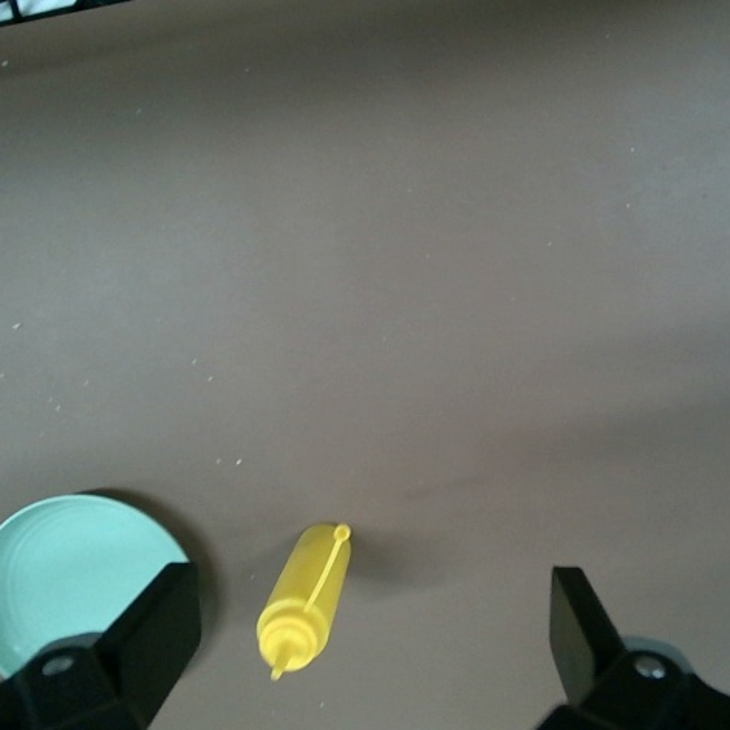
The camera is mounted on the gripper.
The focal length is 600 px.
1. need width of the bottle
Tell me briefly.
I'd estimate 4.8 cm.
